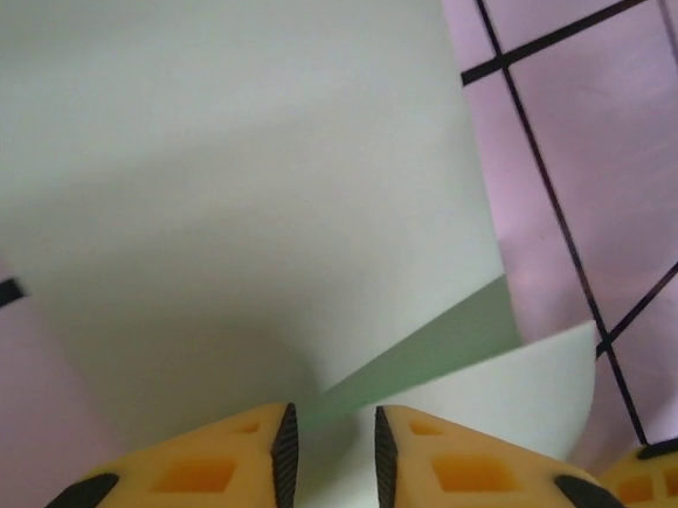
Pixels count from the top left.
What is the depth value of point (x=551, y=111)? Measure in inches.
Around 5.9 in
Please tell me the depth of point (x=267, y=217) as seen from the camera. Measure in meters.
Around 0.102 m
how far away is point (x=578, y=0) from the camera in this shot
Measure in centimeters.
Around 16.0 cm
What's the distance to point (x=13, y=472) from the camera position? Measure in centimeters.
Around 7.8 cm
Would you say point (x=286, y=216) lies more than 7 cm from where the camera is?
Yes
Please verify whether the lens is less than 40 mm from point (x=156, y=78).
No
